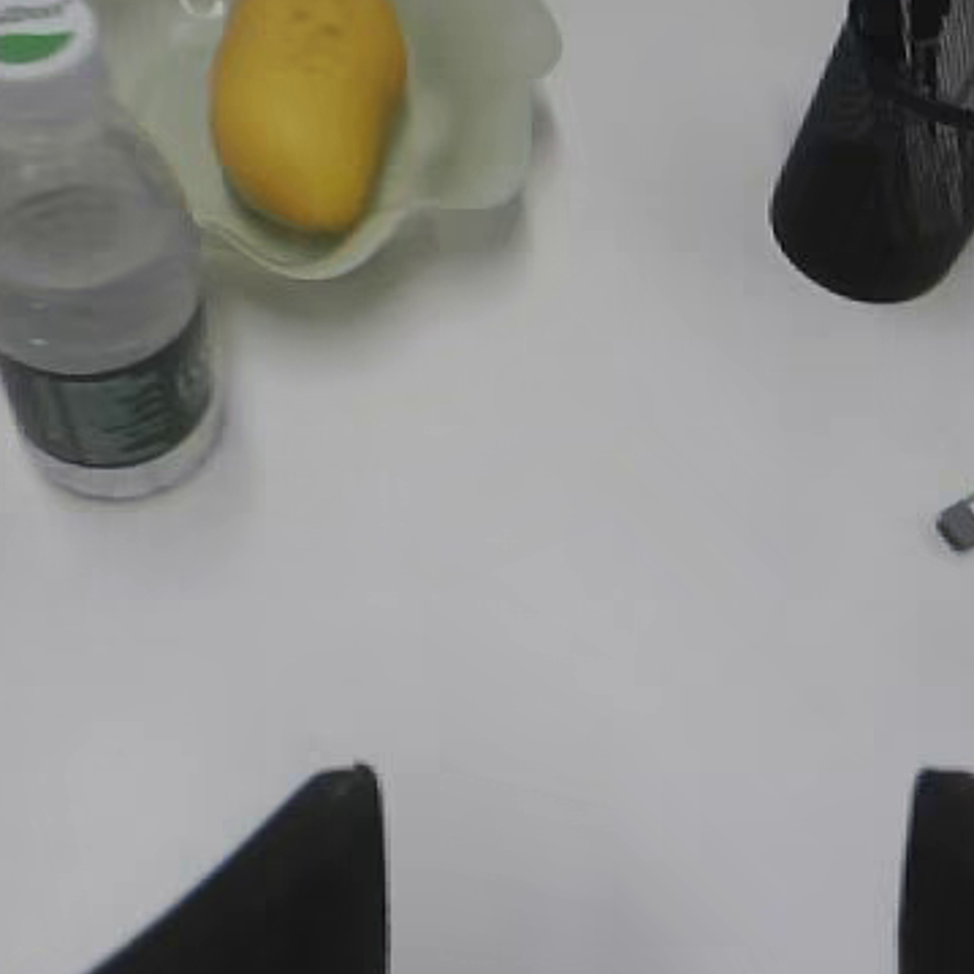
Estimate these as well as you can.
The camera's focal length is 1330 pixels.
[request] How far in front of the end effector tip, along its axis, is the bottle, in cm? A rough figure will do.
[reply] 22 centimeters
[request] How close are the fingertips to the pen holder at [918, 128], distance-wise, in cm? A rough figure will do.
[reply] 37 centimeters
[request] how far to strafe and how far to raise or lower to aim at the bottle
Report lengths in cm. A rough figure will do.
[reply] Left: 13 centimeters, up: 2 centimeters
